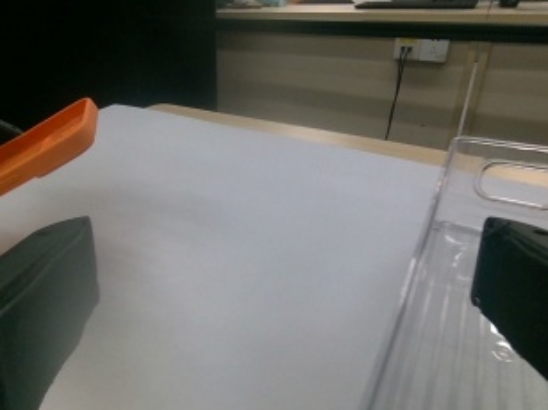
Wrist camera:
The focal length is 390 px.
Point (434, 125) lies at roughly 145.5 centimeters from the camera.
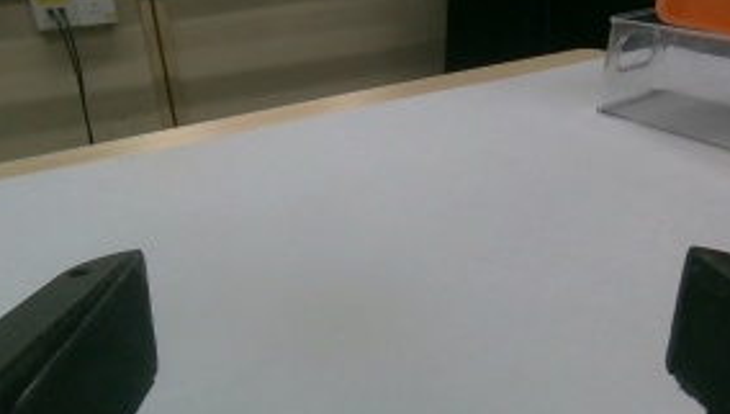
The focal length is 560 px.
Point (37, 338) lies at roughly 6.5 centimeters from the camera.
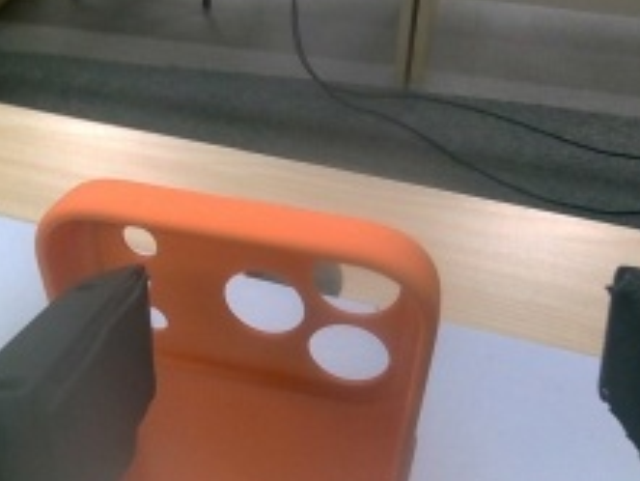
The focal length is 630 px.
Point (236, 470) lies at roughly 15.3 centimeters from the camera.
